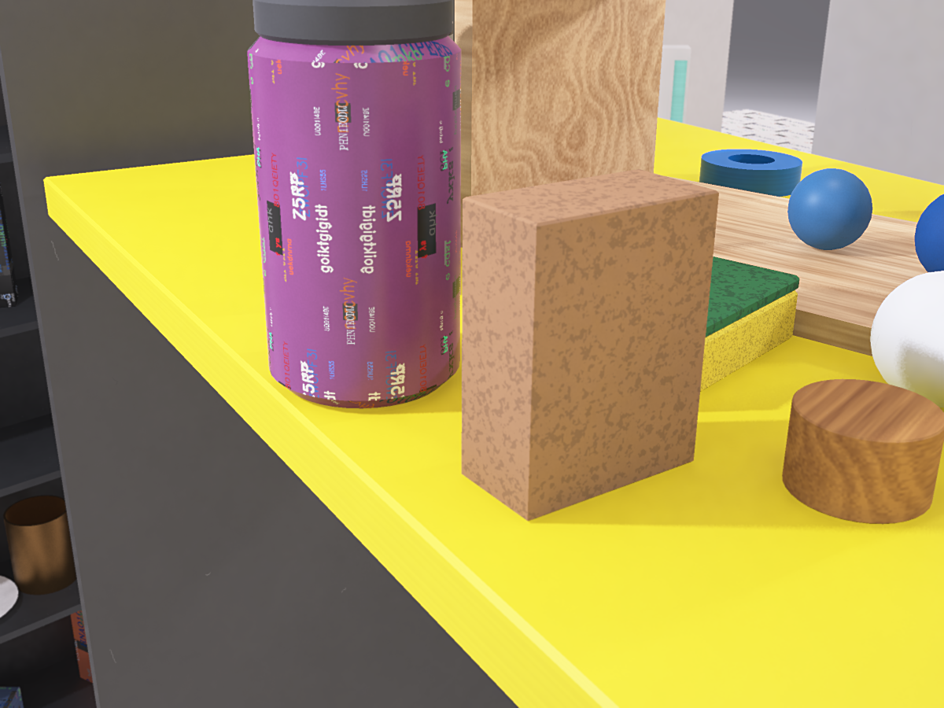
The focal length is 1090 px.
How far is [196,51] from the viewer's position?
2.767 ft

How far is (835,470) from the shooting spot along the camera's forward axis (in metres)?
0.346

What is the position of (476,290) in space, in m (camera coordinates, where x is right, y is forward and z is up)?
(0.001, 0.343, 0.020)

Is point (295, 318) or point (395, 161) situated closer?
point (395, 161)

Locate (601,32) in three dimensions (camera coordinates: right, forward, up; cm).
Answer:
(7.8, 66.3, 19.5)

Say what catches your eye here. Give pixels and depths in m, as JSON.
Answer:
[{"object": "jar", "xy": [359, 196], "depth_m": 0.387}, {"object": "box", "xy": [583, 334], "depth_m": 0.335}]

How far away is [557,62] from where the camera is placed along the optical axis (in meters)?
0.638

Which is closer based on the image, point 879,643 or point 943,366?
point 879,643

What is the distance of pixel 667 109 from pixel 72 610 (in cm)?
162.0

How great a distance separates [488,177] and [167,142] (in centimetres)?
34.9

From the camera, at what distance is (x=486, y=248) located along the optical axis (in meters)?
0.334

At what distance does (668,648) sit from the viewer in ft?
0.948

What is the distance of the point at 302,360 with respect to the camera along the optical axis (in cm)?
41.8

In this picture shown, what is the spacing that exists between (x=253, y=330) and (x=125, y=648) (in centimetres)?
59.5

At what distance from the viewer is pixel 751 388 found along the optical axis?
1.464ft

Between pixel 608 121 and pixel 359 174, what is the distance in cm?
34.3

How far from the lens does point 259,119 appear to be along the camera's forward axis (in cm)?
39.5

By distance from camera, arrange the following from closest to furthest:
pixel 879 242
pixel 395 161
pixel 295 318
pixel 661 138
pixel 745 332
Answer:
1. pixel 395 161
2. pixel 295 318
3. pixel 745 332
4. pixel 879 242
5. pixel 661 138
